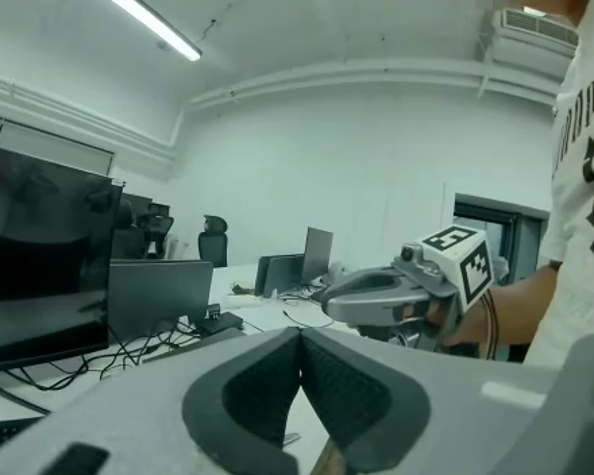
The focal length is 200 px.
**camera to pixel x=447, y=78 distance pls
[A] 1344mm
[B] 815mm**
[A]

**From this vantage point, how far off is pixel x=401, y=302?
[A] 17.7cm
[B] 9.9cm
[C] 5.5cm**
[A]

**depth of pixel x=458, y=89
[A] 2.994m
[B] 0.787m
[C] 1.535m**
[C]

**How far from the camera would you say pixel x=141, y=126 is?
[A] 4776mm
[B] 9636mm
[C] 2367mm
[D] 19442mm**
[C]

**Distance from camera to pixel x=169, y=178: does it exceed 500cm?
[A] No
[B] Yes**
[A]

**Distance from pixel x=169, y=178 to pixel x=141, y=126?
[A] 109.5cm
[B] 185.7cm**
[A]

